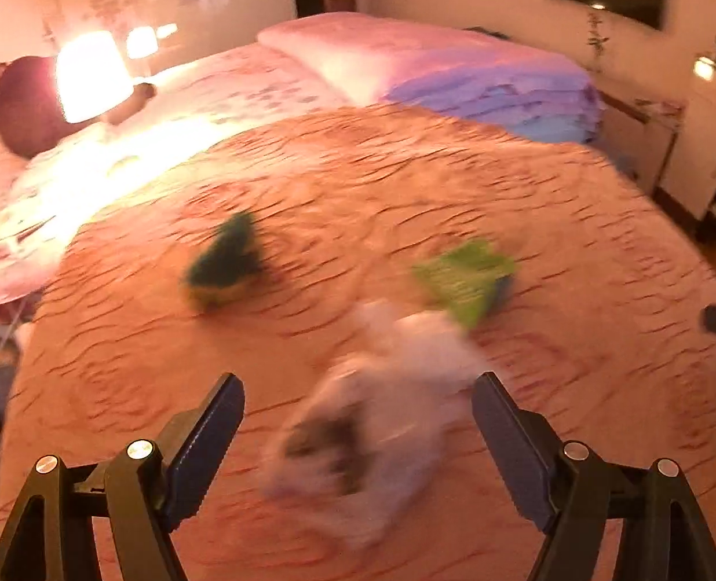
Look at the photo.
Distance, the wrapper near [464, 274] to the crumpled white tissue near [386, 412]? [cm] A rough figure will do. 10 centimetres
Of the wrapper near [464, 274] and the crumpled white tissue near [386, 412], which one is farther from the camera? the wrapper
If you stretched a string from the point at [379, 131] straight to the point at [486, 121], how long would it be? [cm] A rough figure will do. 49 centimetres
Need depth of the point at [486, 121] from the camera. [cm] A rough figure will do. 76 centimetres
